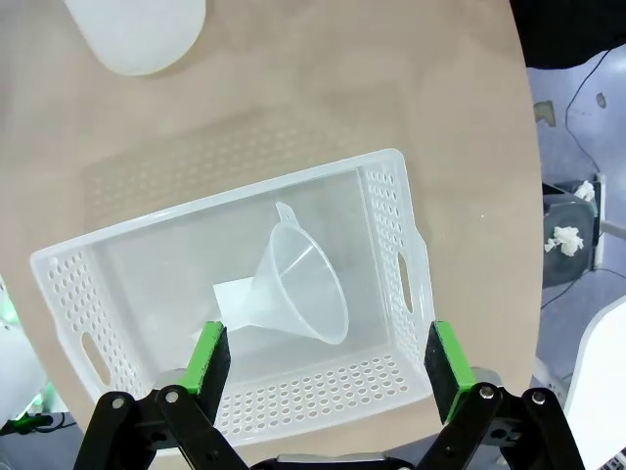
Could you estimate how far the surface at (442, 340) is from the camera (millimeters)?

126

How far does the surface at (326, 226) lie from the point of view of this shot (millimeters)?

314

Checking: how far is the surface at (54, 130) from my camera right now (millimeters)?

258

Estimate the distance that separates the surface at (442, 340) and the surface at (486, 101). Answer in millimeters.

276

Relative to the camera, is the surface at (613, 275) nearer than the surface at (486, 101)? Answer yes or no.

No

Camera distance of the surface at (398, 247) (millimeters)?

269

